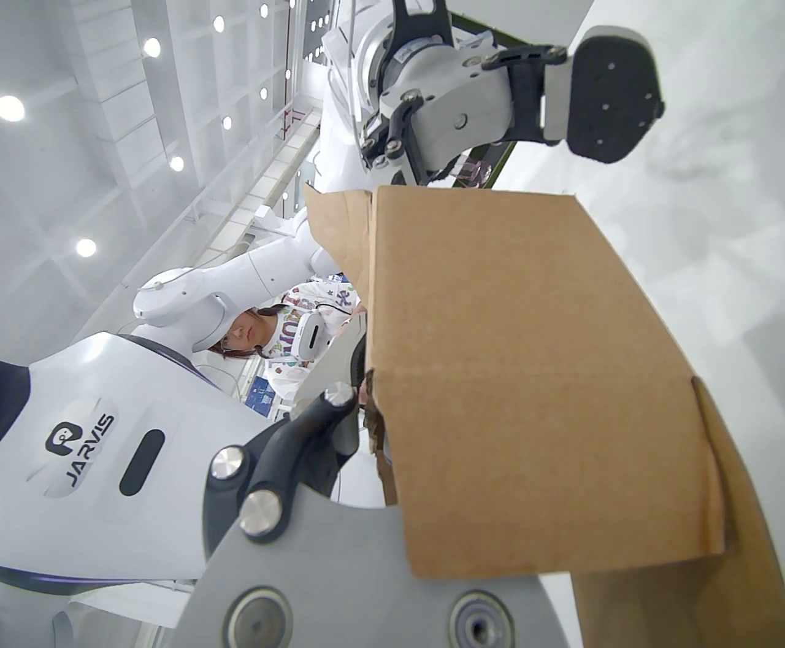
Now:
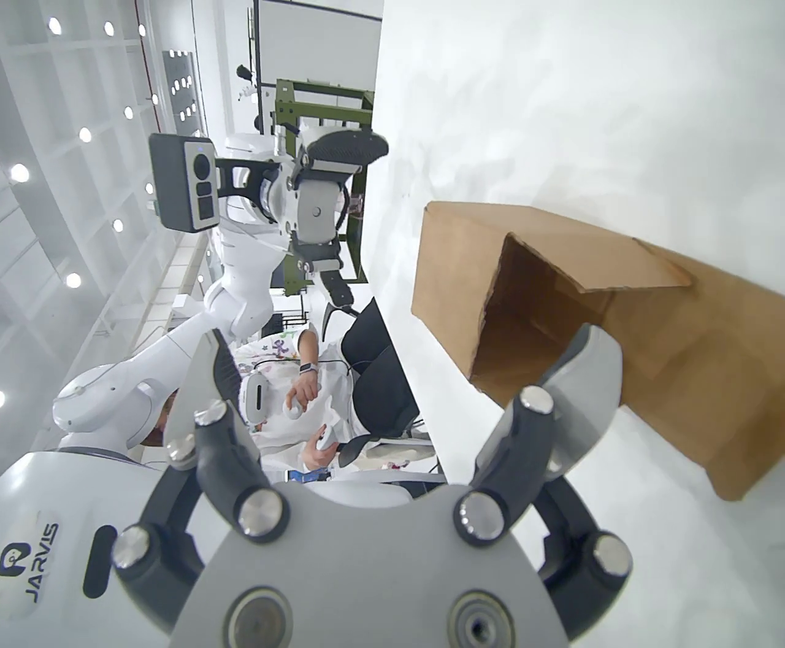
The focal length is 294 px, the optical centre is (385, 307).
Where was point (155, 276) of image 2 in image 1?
[247, 181]
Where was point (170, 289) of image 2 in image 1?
[256, 198]
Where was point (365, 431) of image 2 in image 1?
hidden
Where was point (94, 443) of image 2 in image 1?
[163, 340]
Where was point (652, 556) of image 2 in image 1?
out of view
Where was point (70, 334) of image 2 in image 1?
[163, 211]
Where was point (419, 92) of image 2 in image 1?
hidden
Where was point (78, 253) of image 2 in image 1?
[187, 139]
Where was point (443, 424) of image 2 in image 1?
hidden
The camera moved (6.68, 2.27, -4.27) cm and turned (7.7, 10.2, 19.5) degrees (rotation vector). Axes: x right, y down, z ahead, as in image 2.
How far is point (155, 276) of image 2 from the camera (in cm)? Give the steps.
Match in image 1: (247, 181)
Lens distortion: small
Without the rotation = (247, 181) rotated by (-7.7, -10.2, -19.5) degrees = (153, 279)
Disparity in y = 279 - 276 = 3 px, too small to triangulate
Estimated depth: about 552.4 cm
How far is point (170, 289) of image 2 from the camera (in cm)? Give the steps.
Match in image 1: (256, 198)
Lens distortion: small
Without the rotation = (256, 198) rotated by (-7.7, -10.2, -19.5) degrees = (168, 293)
Disparity in y = 293 - 289 = 4 px, too small to triangulate
Estimated depth: about 546.8 cm
